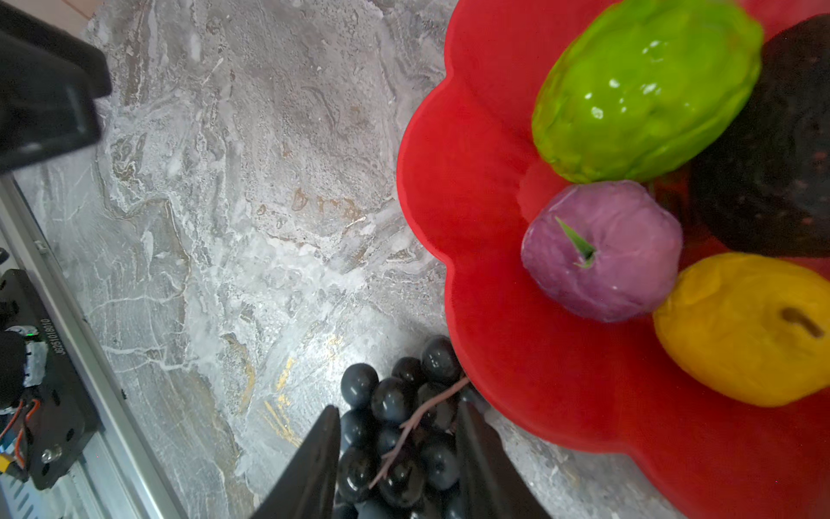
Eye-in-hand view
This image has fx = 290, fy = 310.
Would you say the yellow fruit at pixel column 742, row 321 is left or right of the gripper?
right
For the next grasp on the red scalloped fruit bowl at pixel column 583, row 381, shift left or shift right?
right
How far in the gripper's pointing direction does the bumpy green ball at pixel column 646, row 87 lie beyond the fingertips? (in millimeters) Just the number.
52
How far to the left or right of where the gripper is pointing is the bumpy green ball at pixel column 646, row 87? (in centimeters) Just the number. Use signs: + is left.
-8.9
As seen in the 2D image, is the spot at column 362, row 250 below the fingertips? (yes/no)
No
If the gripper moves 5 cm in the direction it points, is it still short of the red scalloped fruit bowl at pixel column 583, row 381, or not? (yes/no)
No
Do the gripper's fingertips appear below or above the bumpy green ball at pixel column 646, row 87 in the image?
Below
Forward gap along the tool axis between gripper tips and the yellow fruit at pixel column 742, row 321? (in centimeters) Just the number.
1.5
